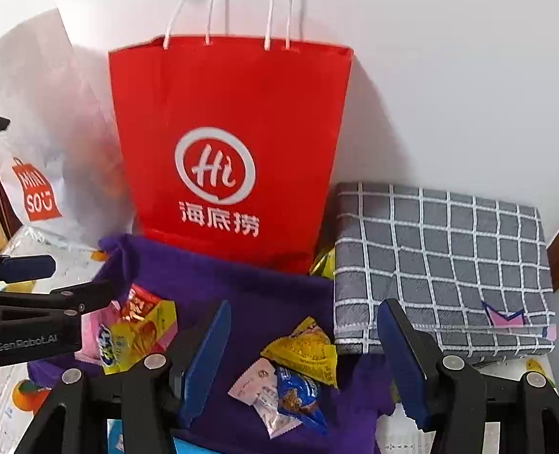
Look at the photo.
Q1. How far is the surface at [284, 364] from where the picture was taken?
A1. about 0.271 meters

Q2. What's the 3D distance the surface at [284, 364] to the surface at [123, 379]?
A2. about 0.229 meters

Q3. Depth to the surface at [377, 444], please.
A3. about 0.221 meters

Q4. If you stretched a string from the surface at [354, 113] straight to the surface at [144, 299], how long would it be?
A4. about 0.328 meters

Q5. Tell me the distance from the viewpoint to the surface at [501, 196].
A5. about 0.362 meters

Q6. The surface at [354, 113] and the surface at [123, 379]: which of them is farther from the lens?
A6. the surface at [354, 113]

